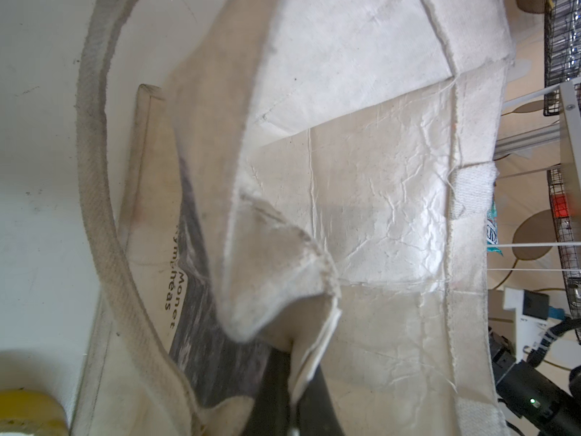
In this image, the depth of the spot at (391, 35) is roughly 5.7in.
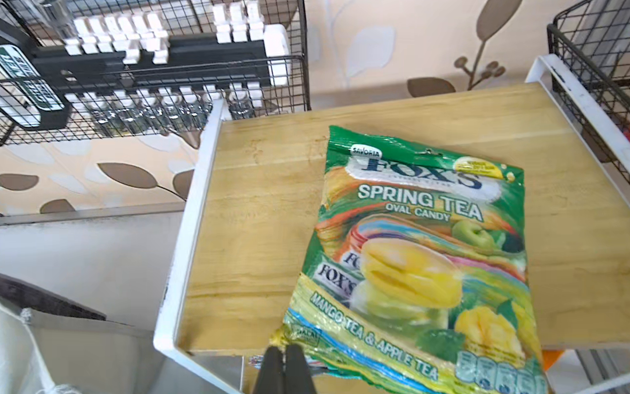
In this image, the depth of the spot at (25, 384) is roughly 15.6in.
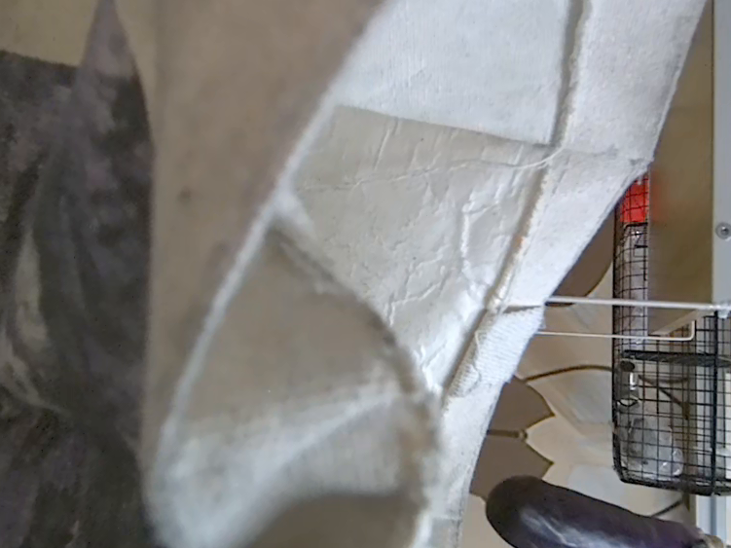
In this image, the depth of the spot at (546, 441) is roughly 33.2in.
